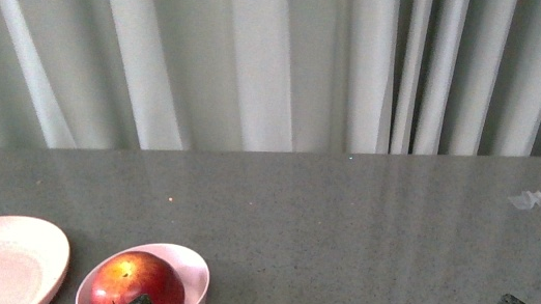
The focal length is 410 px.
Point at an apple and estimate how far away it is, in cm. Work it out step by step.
Position in the image: (130, 275)
Endpoints: (92, 286), (184, 291)
Apparent span = sqrt((184 - 92)**2 + (291 - 286)**2) = 92 px
Actual span ~ 7.9 cm
Depth = focal length * actual span / apparent span = 410 * 7.9 / 92 = 35.2 cm
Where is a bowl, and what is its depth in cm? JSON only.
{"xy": [192, 270], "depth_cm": 42.9}
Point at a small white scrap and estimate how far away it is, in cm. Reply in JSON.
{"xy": [529, 198], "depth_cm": 60.3}
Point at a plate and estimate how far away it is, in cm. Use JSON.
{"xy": [12, 255], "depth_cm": 48.8}
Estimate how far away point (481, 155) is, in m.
0.75
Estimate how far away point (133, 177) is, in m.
0.67
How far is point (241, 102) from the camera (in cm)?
70.2
